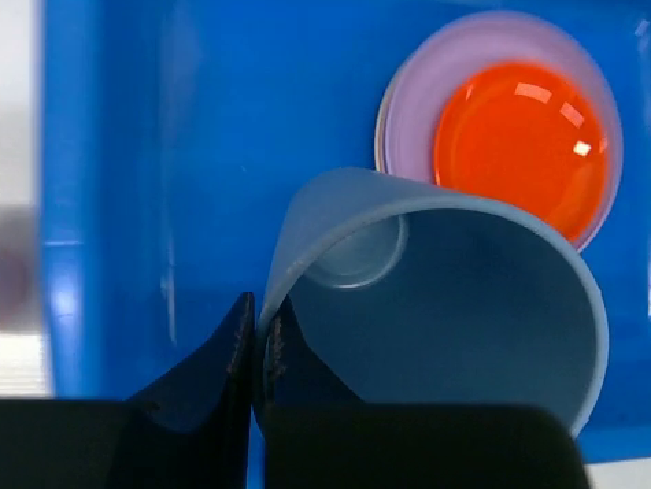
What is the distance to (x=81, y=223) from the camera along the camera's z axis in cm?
23.8

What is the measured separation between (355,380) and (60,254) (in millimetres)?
144

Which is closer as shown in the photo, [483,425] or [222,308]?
[483,425]

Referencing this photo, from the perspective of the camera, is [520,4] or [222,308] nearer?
[222,308]

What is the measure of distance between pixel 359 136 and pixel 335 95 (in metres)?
0.038

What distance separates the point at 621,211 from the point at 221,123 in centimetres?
36.7

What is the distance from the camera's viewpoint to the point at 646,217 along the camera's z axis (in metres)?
0.511

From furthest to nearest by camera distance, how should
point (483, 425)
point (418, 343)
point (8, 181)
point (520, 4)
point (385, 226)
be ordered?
point (520, 4)
point (8, 181)
point (385, 226)
point (418, 343)
point (483, 425)

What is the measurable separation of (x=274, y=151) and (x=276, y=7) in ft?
0.375

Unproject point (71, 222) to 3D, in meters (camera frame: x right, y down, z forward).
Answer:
(-0.116, -0.010, 0.237)

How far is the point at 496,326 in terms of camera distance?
176 mm

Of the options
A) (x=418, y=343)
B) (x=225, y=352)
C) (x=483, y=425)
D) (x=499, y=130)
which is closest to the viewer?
(x=483, y=425)

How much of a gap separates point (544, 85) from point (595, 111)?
0.159 feet

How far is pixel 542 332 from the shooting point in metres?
0.157

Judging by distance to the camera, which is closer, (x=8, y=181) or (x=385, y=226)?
(x=385, y=226)

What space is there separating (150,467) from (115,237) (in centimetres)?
23.1

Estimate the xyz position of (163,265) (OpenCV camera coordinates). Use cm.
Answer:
(-11.6, 1.5, 37.8)

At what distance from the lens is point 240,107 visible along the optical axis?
405 mm

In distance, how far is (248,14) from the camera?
411 millimetres

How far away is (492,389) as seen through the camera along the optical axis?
0.165 metres

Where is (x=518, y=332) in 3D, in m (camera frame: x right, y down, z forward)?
(0.058, 0.026, 0.166)

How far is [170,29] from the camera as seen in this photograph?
0.390m

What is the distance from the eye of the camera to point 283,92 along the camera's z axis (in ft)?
1.364
